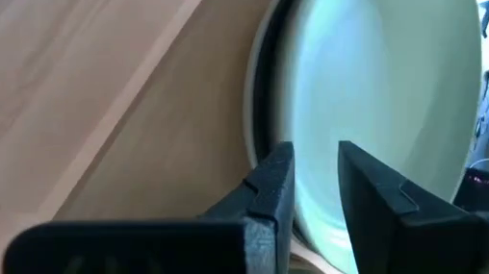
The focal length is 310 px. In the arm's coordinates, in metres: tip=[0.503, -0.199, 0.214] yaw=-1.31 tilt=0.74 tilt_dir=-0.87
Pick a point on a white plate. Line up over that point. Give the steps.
White plate: pixel (378, 68)
Spot straight below the gripper: (226, 130)
Gap right in the image ≈ 0.094 m
Gap up in the image ≈ 0.033 m
Image right, in the arm's axes = (cos(yaw), sin(yaw)) = (cos(-1.31), sin(-1.31)) = (0.258, -0.966)
Image up, in the arm's axes = (-sin(yaw), cos(yaw)) = (0.966, 0.258)
Move = gap right × image right + gap up × image up = 0.094 × (0.258, -0.966) + 0.033 × (0.966, 0.258) = (0.056, -0.082) m
New position = tip + move = (0.503, -0.199) + (0.056, -0.082) = (0.559, -0.281) m
Distance to move = √(0.056² + (-0.082)²) = 0.099 m
Already lined up (within 0.02 m)? 0.099 ≥ 0.02, so no
